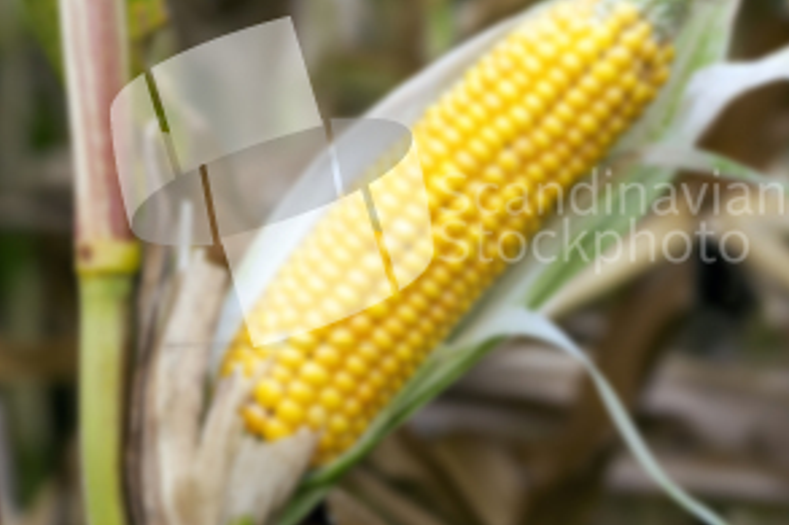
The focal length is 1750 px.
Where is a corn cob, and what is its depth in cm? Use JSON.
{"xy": [472, 214], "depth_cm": 49.7}
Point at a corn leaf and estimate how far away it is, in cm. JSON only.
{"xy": [580, 232], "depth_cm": 52.3}
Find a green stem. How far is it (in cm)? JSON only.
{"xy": [90, 138], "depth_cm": 46.9}
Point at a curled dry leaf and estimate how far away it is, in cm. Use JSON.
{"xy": [181, 494], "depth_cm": 48.4}
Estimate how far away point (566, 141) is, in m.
0.506
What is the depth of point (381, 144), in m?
0.485
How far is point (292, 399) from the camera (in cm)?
49.3
